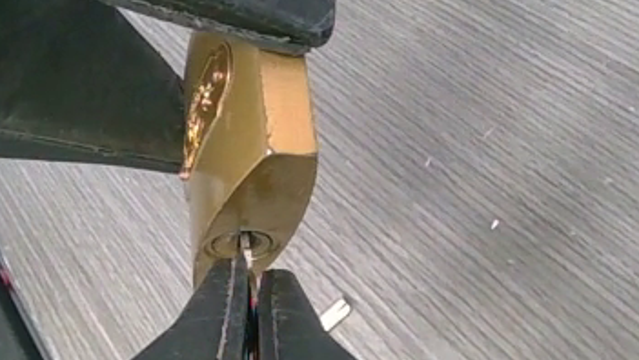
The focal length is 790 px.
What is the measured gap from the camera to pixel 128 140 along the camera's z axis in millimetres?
189

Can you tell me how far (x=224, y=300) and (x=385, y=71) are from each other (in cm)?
19.5

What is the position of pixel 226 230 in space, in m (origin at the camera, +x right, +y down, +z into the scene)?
(-0.018, 0.009, 0.147)

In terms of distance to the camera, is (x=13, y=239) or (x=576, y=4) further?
(x=13, y=239)

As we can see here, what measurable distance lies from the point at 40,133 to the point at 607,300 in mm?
163

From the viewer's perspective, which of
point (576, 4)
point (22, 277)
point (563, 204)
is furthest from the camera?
point (22, 277)

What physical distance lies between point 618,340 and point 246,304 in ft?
0.472

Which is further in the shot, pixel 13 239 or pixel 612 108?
pixel 13 239

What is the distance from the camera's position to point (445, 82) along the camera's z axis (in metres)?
0.286

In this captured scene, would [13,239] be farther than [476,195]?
Yes

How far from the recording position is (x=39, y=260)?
0.380 metres

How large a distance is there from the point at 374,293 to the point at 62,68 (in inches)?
5.30

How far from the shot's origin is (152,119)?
0.193 metres

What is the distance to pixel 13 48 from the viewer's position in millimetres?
184

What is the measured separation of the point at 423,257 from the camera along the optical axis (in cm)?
26.7

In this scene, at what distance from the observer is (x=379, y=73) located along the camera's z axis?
0.995ft

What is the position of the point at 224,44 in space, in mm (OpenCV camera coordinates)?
(-18, -25, 145)

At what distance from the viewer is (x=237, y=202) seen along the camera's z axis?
0.459 feet

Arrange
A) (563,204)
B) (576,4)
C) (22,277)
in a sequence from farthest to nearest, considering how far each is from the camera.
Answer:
(22,277), (576,4), (563,204)

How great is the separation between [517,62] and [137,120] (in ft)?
0.460

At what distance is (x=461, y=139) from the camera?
0.275m

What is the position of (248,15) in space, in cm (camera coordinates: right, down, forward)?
(-1.2, -2.7, 13.0)

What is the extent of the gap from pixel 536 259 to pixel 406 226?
0.047 m
